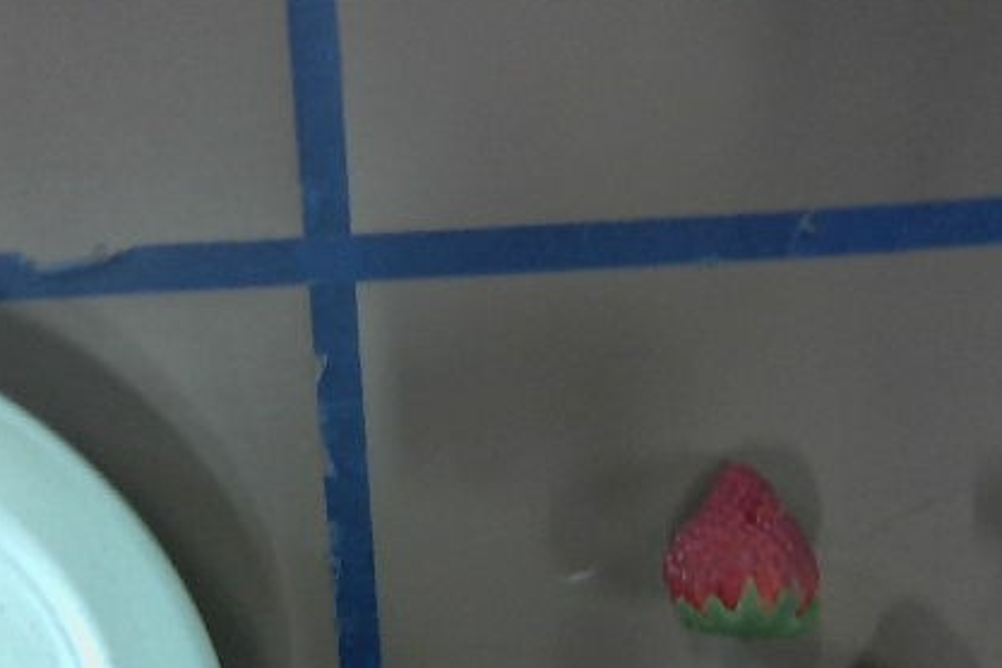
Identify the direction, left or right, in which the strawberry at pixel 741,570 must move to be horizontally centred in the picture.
Left.
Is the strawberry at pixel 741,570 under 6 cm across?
Yep.
